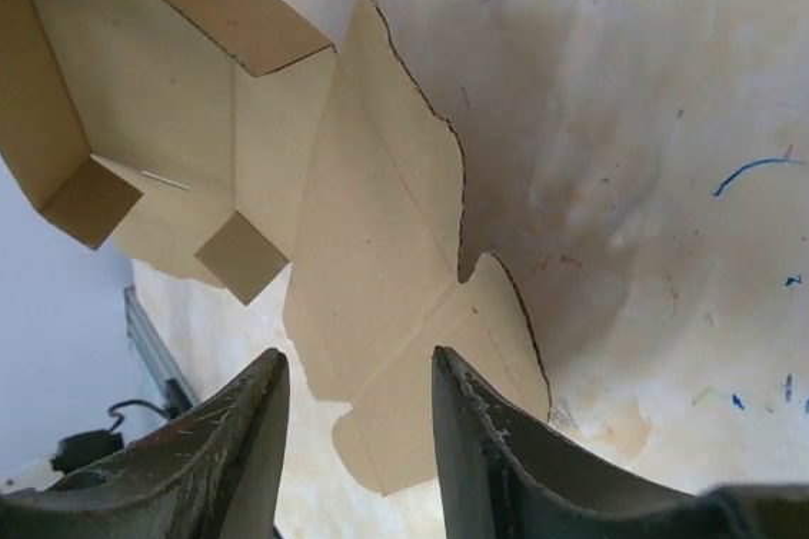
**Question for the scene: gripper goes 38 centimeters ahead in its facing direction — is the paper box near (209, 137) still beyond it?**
No

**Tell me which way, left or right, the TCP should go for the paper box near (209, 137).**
That's left.

